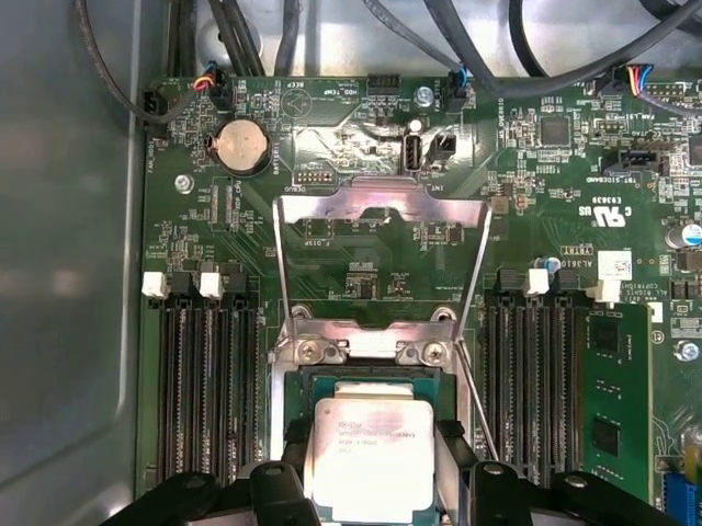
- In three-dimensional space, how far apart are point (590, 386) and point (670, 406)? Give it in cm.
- About 3.9 cm apart.
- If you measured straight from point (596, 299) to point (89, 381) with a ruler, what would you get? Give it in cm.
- They're about 17.4 cm apart.
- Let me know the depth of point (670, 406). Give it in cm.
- 16.4 cm from the camera.
